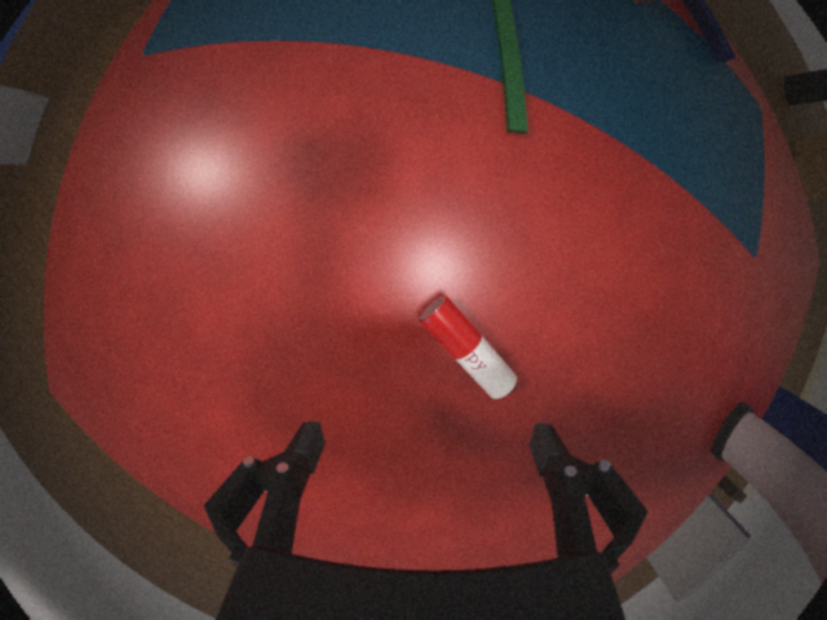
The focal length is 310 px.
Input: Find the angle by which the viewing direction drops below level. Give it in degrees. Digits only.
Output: 75
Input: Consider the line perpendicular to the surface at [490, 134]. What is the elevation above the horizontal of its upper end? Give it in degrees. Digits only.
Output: 90
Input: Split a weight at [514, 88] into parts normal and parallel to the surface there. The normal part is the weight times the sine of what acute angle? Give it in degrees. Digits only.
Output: 90
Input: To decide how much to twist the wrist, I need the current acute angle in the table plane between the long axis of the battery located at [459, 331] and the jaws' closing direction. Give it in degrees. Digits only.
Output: 49
